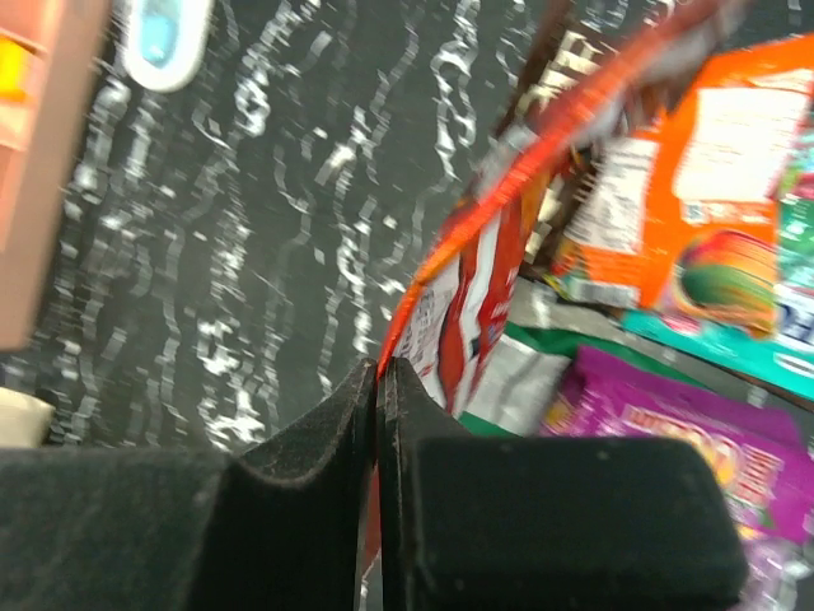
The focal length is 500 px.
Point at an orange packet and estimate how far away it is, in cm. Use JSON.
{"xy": [674, 234], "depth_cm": 27.1}
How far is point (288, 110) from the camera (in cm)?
38.8
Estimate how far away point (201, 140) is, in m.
0.401
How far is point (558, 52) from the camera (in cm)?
31.2
